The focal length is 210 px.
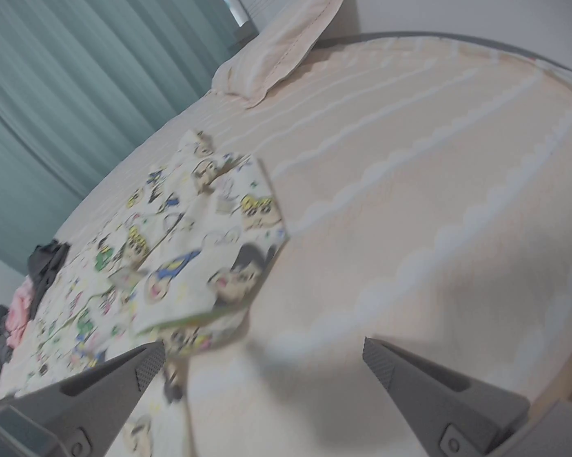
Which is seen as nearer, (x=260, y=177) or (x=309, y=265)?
(x=309, y=265)

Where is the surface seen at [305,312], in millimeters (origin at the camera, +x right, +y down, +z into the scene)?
(12, 48, 117)

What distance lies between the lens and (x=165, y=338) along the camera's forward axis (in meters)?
0.116

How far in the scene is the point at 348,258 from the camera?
0.421ft

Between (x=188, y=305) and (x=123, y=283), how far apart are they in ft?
0.423

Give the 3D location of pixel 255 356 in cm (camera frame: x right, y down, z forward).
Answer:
(-1.6, 7.3, 10.8)

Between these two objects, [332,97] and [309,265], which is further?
[332,97]

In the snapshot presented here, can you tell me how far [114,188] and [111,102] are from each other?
0.985 metres

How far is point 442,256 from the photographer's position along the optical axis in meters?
0.107

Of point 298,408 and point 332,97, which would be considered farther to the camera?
point 332,97

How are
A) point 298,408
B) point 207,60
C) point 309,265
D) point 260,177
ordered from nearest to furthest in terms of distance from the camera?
1. point 298,408
2. point 309,265
3. point 260,177
4. point 207,60

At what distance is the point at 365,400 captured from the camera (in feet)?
0.261

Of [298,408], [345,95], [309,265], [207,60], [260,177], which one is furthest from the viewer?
[207,60]

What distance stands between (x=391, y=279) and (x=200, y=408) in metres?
0.133

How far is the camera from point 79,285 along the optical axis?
0.867 feet

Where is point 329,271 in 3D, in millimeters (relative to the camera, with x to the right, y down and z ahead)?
(27, 26, 128)

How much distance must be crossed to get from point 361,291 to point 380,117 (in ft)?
0.633

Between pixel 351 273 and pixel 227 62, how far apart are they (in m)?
0.991

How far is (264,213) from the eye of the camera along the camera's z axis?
6.61 inches

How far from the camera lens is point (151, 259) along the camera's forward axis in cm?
21.5

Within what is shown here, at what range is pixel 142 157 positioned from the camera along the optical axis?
67.7cm

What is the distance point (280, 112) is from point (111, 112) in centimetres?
150.0

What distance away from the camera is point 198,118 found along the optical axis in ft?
1.911
